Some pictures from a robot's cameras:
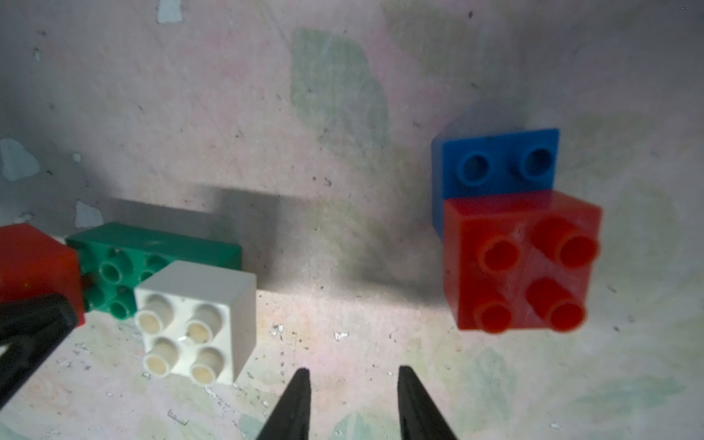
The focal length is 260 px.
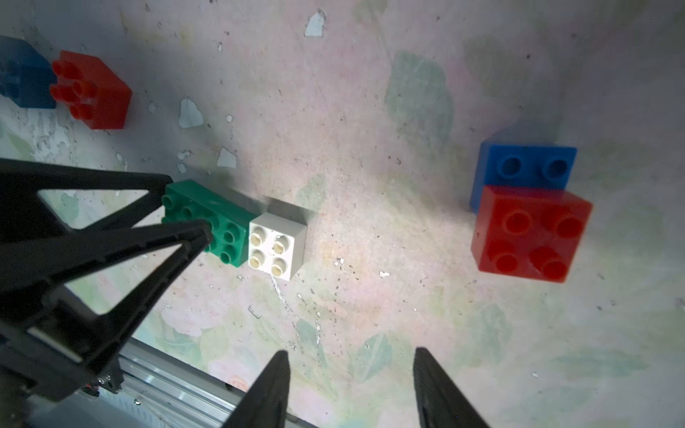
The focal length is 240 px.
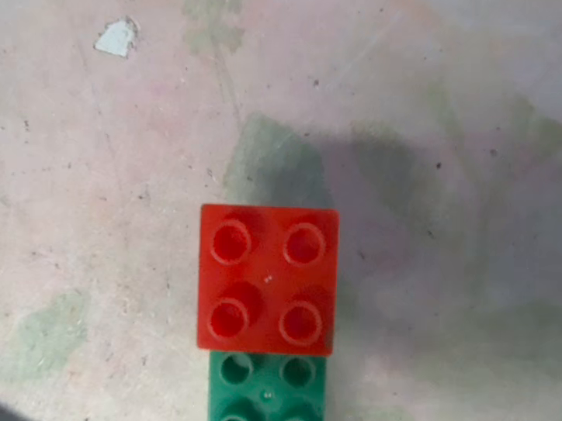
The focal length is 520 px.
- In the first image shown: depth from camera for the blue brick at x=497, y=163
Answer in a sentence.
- The blue brick at x=497, y=163 has a depth from the camera of 7.7 centimeters.
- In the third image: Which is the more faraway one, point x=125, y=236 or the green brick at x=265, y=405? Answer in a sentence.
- Out of point x=125, y=236 and the green brick at x=265, y=405, the one further from the camera is point x=125, y=236.
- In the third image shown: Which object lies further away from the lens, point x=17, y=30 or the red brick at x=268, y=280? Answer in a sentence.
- Between point x=17, y=30 and the red brick at x=268, y=280, the one lying at greater depth is point x=17, y=30.
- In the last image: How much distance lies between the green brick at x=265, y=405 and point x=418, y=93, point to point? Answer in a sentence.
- The green brick at x=265, y=405 and point x=418, y=93 sit about 9.3 centimeters from each other.
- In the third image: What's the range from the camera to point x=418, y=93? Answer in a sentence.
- Relative to the camera, point x=418, y=93 sits at a depth of 15.5 centimeters.
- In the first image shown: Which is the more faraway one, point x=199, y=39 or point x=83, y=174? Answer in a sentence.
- Of the pair point x=199, y=39 and point x=83, y=174, the one farther out is point x=83, y=174.
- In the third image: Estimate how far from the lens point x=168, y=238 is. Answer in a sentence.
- The estimated depth of point x=168, y=238 from the camera is 15.7 centimeters.
